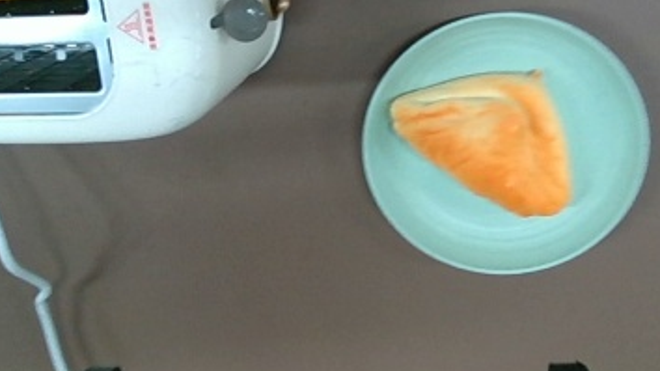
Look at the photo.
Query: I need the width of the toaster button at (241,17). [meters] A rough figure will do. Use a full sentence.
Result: The span of the toaster button at (241,17) from edge to edge is 0.02 meters.
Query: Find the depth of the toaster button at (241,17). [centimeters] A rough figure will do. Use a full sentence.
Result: Measured from the camera, the toaster button at (241,17) is 37 centimeters away.
